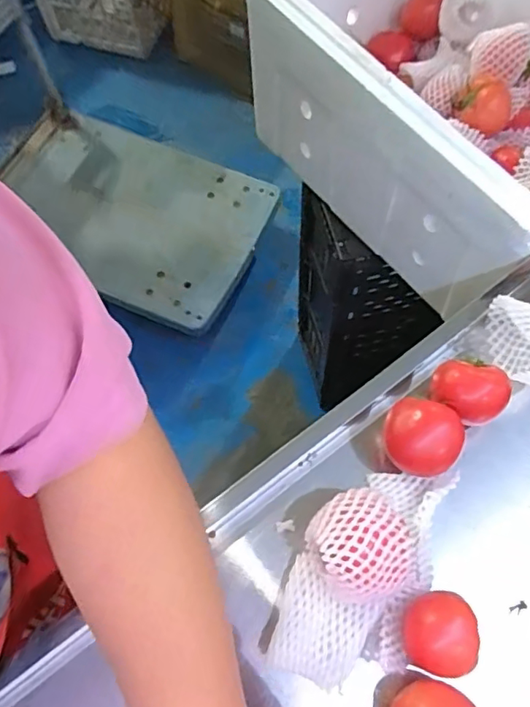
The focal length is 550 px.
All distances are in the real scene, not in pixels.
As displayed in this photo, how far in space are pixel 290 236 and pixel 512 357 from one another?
1.272 m

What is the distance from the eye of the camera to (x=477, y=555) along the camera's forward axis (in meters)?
0.556

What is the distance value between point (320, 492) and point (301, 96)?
0.583 metres

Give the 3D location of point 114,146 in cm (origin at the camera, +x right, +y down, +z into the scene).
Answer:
(-43.3, -58.9, 177.8)

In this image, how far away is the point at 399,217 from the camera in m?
0.787

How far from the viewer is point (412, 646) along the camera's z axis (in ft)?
1.305

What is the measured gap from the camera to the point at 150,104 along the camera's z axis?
211.9cm

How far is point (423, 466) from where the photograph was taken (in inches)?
18.38

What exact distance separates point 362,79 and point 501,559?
0.580 metres

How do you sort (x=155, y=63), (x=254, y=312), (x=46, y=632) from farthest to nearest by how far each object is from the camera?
(x=155, y=63) > (x=254, y=312) > (x=46, y=632)

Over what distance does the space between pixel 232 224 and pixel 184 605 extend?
4.549 ft

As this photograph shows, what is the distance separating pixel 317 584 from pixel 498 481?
0.240m

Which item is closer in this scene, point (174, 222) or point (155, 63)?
point (174, 222)

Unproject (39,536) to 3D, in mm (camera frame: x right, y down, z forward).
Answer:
(-232, 197, 572)

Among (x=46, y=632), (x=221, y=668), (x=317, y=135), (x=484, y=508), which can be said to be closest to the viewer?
(x=221, y=668)

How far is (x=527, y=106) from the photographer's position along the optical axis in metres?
0.807

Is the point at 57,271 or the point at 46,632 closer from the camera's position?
the point at 57,271

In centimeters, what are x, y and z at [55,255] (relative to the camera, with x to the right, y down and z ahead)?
(-10.5, -4.6, 30.1)

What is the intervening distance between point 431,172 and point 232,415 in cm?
90.1

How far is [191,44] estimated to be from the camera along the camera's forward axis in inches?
80.42

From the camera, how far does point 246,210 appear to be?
5.232 feet

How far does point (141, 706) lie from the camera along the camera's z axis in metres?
0.256

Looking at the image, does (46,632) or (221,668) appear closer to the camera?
(221,668)
